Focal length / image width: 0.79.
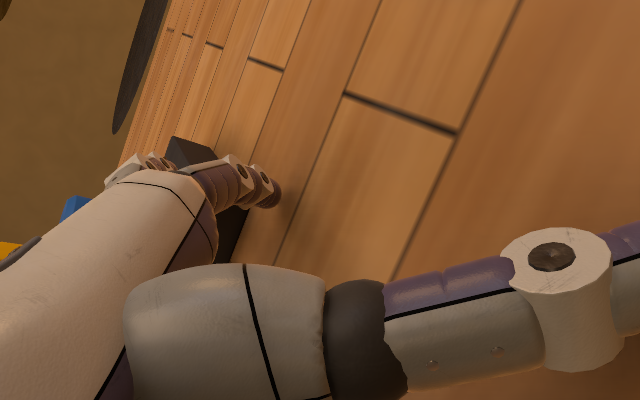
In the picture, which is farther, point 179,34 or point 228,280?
point 179,34

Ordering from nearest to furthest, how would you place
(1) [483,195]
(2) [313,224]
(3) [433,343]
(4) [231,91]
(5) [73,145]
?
(3) [433,343] → (1) [483,195] → (2) [313,224] → (4) [231,91] → (5) [73,145]

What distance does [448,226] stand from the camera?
0.141 m

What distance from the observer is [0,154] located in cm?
496.1

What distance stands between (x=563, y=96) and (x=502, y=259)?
2.23 inches

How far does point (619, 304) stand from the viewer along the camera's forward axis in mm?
76

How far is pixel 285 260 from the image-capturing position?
22.3 centimetres

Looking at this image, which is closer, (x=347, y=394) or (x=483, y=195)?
(x=347, y=394)

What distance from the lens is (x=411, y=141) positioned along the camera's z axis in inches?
6.54

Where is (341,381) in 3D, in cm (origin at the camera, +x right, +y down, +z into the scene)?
(0.4, 3.0, 8.3)

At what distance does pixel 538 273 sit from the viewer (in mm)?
78

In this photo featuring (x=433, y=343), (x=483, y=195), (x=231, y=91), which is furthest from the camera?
(x=231, y=91)

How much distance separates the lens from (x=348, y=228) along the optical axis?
185 mm

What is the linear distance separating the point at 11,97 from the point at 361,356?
5.680 metres

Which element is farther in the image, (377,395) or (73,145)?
(73,145)

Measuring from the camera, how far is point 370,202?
0.582 ft

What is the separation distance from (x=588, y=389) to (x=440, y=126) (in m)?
0.084

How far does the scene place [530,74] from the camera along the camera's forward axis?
0.426 ft

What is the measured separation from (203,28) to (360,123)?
380 millimetres

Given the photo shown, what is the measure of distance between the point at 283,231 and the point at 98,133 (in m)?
5.535

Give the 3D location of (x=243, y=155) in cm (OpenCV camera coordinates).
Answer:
(-4.6, -2.7, 30.8)

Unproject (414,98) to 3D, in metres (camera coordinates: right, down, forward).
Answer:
(0.032, -0.034, 0.171)
